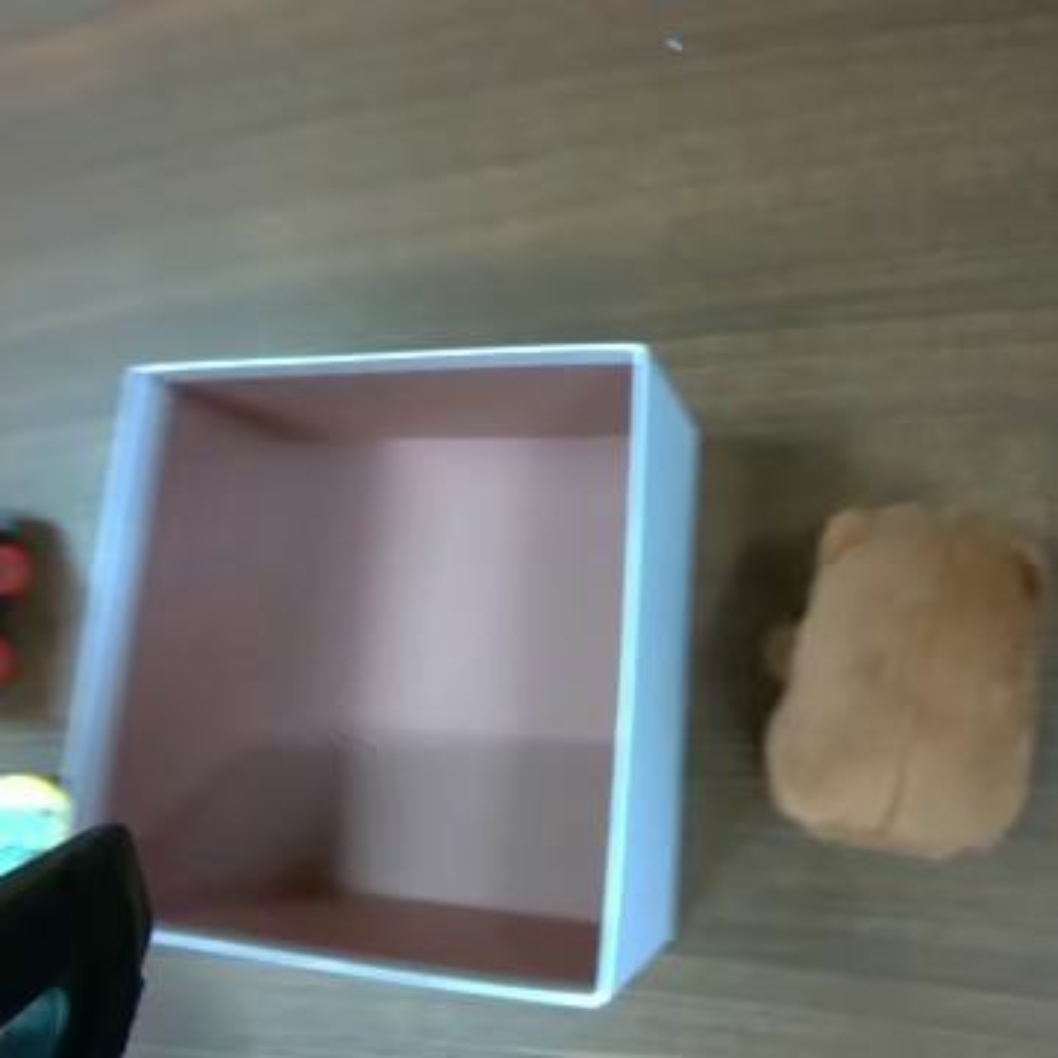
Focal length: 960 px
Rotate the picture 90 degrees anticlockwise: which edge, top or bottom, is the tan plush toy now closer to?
Top.

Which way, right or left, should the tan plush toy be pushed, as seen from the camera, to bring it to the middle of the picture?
Left.

